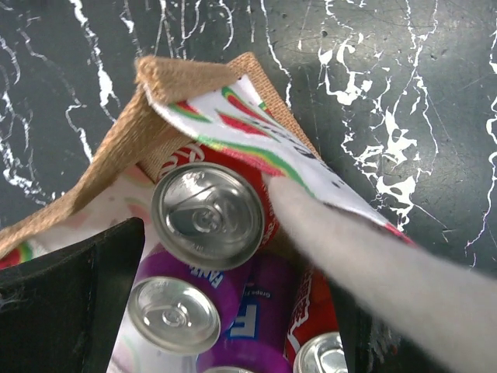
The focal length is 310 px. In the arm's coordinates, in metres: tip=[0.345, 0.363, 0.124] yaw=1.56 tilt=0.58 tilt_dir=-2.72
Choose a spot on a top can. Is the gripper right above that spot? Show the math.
Top can: at (207, 211)
Spot straight below the gripper: (232, 223)
Error right in the image ≈ -0.008 m
Error up in the image ≈ 0.010 m
Image right, in the arm's axes = (cos(yaw), sin(yaw)) = (cos(1.56), sin(1.56)) = (0.011, 1.000)
Image up, in the arm's axes = (-sin(yaw), cos(yaw)) = (-1.000, 0.011)
Move = error right · image right + error up · image up = -0.008 · (0.011, 1.000) + 0.010 · (-1.000, 0.011) = (-0.010, -0.008) m
Goal = tip + move = (0.345, 0.363) + (-0.010, -0.008) = (0.335, 0.355) m
Distance to move = √((-0.010)² + (-0.008)²) = 0.013 m
Lined up (within 0.02 m)? 0.013 < 0.02, so yes
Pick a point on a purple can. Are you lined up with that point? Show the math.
Purple can: at (252, 345)
Spot straight below the gripper: (232, 223)
Error right in the image ≈ 0.011 m
Error up in the image ≈ -0.080 m
Image right, in the arm's axes = (cos(yaw), sin(yaw)) = (cos(1.56), sin(1.56)) = (0.011, 1.000)
Image up, in the arm's axes = (-sin(yaw), cos(yaw)) = (-1.000, 0.011)
Move = error right · image right + error up · image up = 0.011 · (0.011, 1.000) + (-0.080) · (-1.000, 0.011) = (0.080, 0.010) m
Goal = tip + move = (0.345, 0.363) + (0.080, 0.010) = (0.425, 0.373) m
Distance to move = √(0.080² + 0.010²) = 0.081 m
Lined up (within 0.02 m)? 0.081 ≥ 0.02, so no
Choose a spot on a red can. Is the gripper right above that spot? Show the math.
Red can: at (313, 316)
Spot straight below the gripper: (232, 223)
Error right in the image ≈ 0.044 m
Error up in the image ≈ -0.053 m
Image right, in the arm's axes = (cos(yaw), sin(yaw)) = (cos(1.56), sin(1.56)) = (0.011, 1.000)
Image up, in the arm's axes = (-sin(yaw), cos(yaw)) = (-1.000, 0.011)
Move = error right · image right + error up · image up = 0.044 · (0.011, 1.000) + (-0.053) · (-1.000, 0.011) = (0.053, 0.043) m
Goal = tip + move = (0.345, 0.363) + (0.053, 0.043) = (0.398, 0.406) m
Distance to move = √(0.053² + 0.043²) = 0.068 m
Lined up (within 0.02 m)? 0.068 ≥ 0.02, so no
